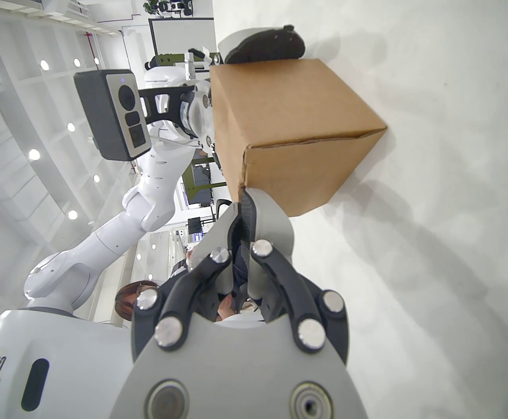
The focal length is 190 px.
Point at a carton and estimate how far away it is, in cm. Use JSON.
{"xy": [294, 119], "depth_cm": 9.5}
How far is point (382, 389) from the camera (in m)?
0.128
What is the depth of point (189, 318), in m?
0.061
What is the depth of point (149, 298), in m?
0.067
